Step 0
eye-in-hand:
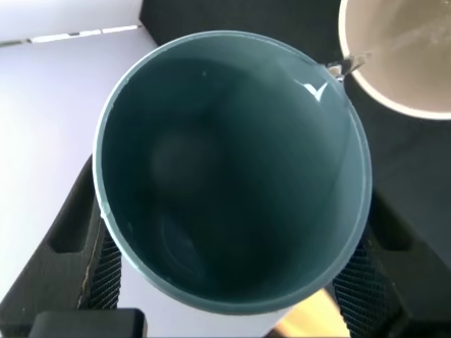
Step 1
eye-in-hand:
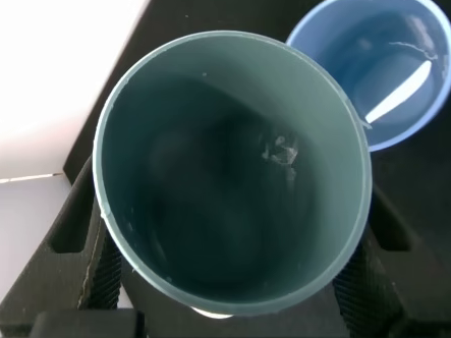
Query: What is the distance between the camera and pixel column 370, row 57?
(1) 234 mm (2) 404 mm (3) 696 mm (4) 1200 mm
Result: 1
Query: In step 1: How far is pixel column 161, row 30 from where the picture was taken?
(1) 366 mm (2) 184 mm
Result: 1
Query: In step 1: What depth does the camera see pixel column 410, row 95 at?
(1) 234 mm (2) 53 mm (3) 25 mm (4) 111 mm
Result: 1
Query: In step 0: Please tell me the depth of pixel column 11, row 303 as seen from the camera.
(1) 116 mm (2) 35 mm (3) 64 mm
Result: 3
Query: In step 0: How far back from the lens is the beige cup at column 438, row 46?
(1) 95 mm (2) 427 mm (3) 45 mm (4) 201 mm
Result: 4
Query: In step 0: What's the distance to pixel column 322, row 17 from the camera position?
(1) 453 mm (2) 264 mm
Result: 2
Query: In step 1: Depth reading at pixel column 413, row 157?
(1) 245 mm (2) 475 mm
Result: 1
